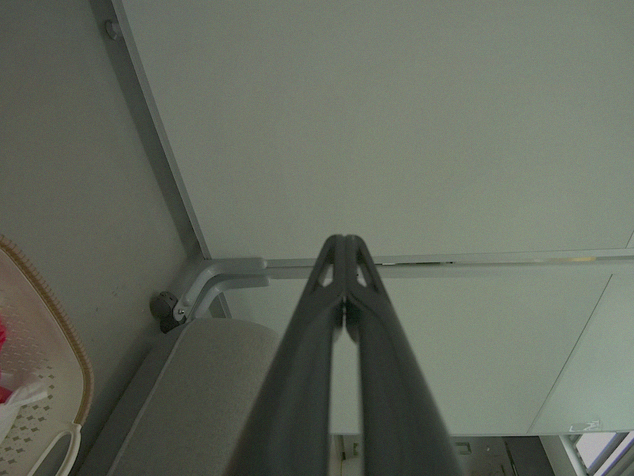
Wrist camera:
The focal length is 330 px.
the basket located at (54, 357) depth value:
16.9 inches.
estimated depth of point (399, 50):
23.5 inches.
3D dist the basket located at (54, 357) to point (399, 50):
29.1 inches.
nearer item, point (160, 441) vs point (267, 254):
Point (160, 441).
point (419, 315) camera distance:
39.0 inches.
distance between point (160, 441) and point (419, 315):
28.9 inches.
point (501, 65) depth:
23.2 inches.
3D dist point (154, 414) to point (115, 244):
13.6 inches.
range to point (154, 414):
23.5 inches.
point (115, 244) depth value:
27.3 inches.
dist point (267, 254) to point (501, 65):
27.6 inches.
